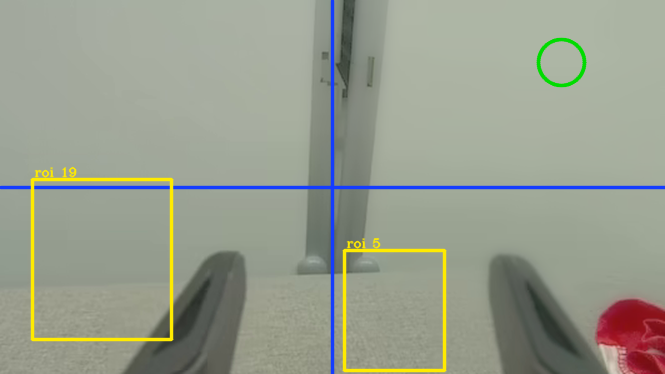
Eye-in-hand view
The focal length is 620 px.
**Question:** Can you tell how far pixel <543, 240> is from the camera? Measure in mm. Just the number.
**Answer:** 851

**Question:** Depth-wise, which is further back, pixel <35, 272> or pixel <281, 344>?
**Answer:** pixel <35, 272>

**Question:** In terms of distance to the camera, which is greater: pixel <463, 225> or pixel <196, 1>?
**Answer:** pixel <463, 225>

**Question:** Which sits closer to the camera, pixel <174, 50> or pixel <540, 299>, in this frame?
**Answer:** pixel <540, 299>

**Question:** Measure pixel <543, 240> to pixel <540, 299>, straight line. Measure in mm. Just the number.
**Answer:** 805

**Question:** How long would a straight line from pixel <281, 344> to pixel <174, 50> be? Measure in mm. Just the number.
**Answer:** 421

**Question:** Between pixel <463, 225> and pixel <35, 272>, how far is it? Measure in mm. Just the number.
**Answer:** 545

